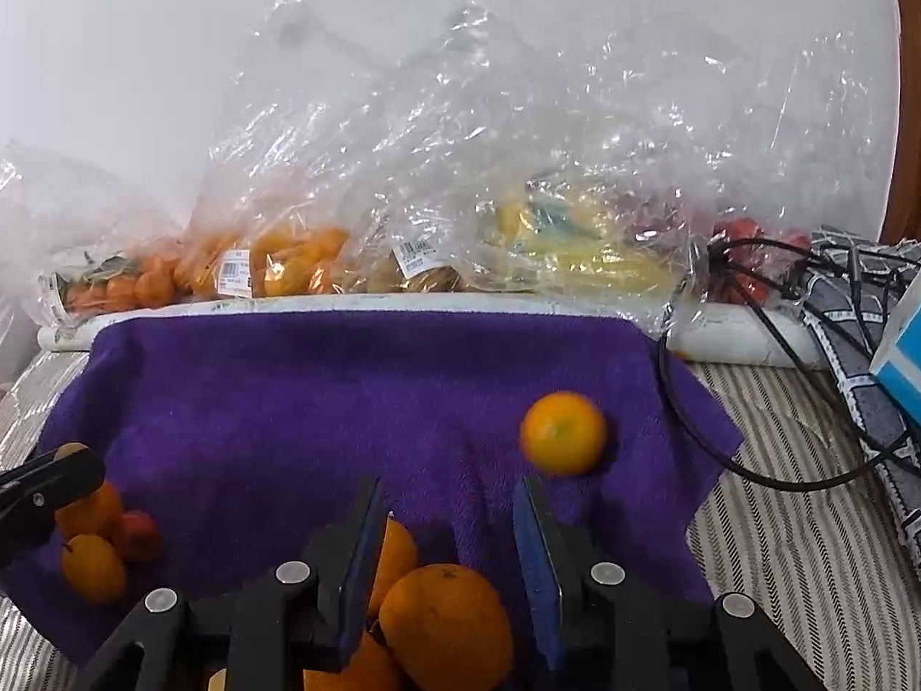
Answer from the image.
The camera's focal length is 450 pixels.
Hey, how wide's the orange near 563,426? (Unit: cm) roughly 3.4 cm
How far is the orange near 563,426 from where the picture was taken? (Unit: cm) Around 16.5 cm.
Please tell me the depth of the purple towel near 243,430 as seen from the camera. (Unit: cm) Depth: 21.8 cm.
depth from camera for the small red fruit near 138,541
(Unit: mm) About 153 mm from the camera.
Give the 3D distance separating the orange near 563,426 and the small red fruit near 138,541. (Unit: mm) Looks like 191 mm.
